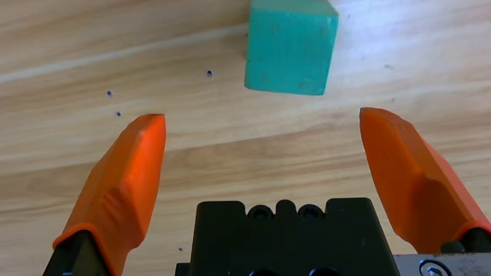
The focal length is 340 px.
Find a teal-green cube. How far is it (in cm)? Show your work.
Location: (291, 28)
Opposite edges: (248, 40), (332, 47)
Size in the image = √((332 − 248)² + (47 − 40)²) = 84 px
True size ≈ 3.9 cm
Distance from the camera = focal length × true size ÷ size in the image = 340 × 3.9 ÷ 84 = 15.8 cm
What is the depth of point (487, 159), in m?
0.23
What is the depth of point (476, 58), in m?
0.19
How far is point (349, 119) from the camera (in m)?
0.22
